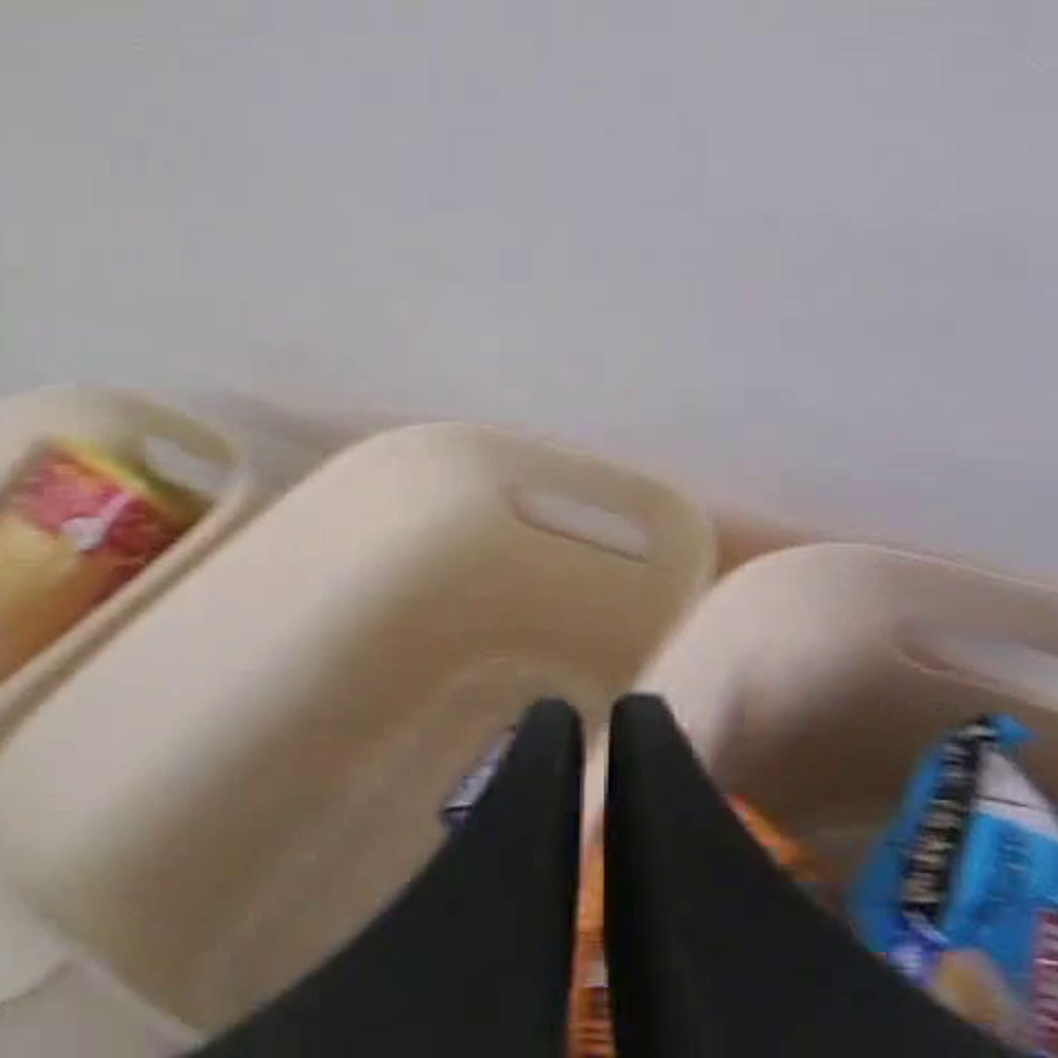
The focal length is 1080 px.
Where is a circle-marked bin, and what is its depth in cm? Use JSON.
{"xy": [223, 794], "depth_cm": 43.5}
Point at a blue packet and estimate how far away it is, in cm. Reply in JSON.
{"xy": [984, 893], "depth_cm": 29.4}
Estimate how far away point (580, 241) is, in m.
0.39
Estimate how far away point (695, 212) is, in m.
0.35
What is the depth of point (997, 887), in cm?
29.5
